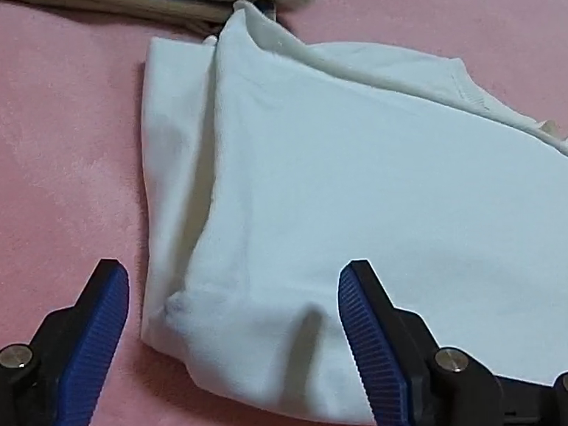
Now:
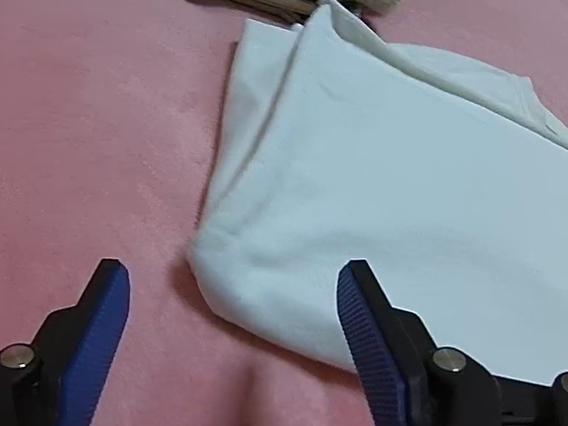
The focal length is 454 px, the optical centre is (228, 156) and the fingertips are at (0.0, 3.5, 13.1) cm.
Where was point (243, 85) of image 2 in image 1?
[160, 117]
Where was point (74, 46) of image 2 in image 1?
out of view
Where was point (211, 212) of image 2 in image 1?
[159, 277]
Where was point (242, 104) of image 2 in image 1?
[164, 139]
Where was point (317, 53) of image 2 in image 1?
[241, 65]
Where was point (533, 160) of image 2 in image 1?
[481, 149]
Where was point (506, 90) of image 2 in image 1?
[440, 76]
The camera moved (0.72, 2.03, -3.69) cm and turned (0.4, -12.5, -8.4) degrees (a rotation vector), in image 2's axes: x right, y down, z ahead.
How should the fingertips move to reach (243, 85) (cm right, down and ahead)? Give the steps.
Match in image 1: (160, 117)
Lens distortion: small
With the camera's turn undone = (160, 117) rotated by (-0.4, 12.5, 8.4) degrees = (265, 118)
Parallax in y = 118 - 85 = 33 px
Pixels from centre = 118 - 156 = -38 px
Depth = (focal length · move down - pixels from centre · move ahead) / parallax = (454 · 2.03 - (-38) · (-3.69)) / 33 = (921.62 - 140.22) / 33 = 781.4 / 33 = 23.7 cm
Right of the camera = (x - centre x) · depth / focal length = (243 - 228) · 23.7 / 454 = 0.8 cm
Down from the camera = (y - centre y) · depth / focal length = (85 - 156) · 23.7 / 454 = -3.7 cm
Offset = (right, down, depth) - fingertips = (0.8, -3.7, 23.7) - (0.0, 3.5, 13.1) = (0.8, -7.2, 10.6) cm
Is that point where the fingertips would close? no
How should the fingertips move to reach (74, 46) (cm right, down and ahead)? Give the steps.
Match in image 1: out of view, so can't triangulate
Depth ≈ 22.7 cm
Right of the camera ≈ -8.2 cm
Down from the camera ≈ -5.8 cm
Offset = (right, down, depth) - fingertips = (-8.2, -5.8, 22.7) - (0.0, 3.5, 13.1) = (-8.2, -9.3, 9.6) cm
Is that point where the fingertips would close? no
